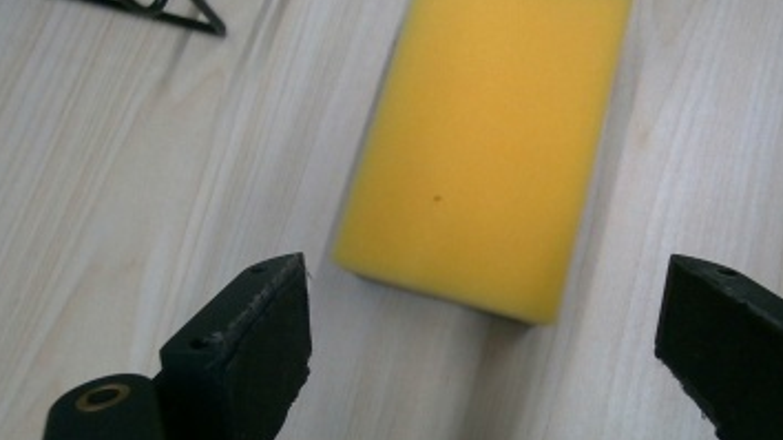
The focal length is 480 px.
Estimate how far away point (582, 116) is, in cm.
14.8
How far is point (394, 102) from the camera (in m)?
0.152
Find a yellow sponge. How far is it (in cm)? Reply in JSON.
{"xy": [467, 197], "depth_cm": 14.5}
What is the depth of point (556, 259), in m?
0.142
